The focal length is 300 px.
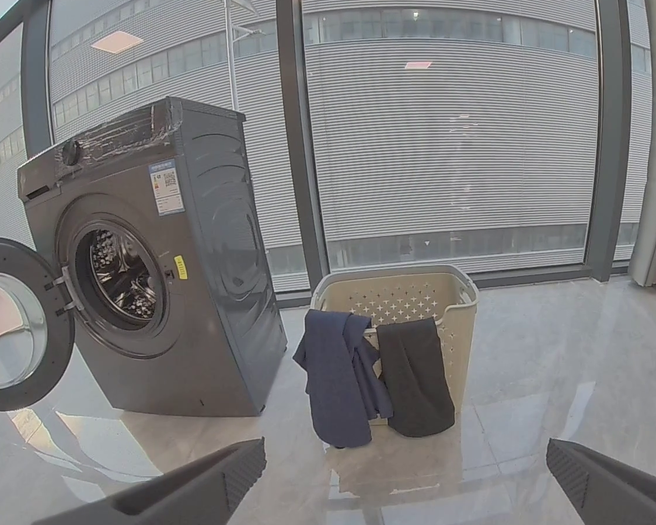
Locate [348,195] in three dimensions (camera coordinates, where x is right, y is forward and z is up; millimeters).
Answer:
(87, 1384, 305)

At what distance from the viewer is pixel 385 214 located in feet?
4.574

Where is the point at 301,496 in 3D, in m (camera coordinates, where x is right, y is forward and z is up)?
(-0.084, 0.576, -0.520)

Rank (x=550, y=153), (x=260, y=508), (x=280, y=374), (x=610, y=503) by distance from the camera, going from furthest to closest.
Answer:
(x=550, y=153) > (x=280, y=374) > (x=260, y=508) > (x=610, y=503)

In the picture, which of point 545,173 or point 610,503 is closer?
point 610,503

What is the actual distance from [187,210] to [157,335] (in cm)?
36.0

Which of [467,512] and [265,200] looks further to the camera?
[265,200]

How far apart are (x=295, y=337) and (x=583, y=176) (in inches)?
64.31

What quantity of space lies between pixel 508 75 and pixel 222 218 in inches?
52.20

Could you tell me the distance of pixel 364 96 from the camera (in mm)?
1222

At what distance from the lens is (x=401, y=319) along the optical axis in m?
0.872

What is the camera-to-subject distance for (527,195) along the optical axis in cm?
127.6

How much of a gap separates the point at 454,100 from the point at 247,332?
1.237 metres

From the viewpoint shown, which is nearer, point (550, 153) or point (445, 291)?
point (445, 291)

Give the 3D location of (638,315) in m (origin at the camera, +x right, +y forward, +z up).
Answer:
(1.328, 0.861, -0.209)

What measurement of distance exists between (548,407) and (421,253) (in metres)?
0.940

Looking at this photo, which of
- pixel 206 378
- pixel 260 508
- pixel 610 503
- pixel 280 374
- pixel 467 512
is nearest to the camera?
pixel 610 503

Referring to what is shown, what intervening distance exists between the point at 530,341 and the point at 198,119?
48.24 inches

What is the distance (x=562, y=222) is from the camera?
129.1cm

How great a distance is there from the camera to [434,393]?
1.931 ft

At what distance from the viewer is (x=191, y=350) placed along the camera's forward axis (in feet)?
2.506

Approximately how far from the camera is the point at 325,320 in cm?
61.1

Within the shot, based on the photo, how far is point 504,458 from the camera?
0.538m
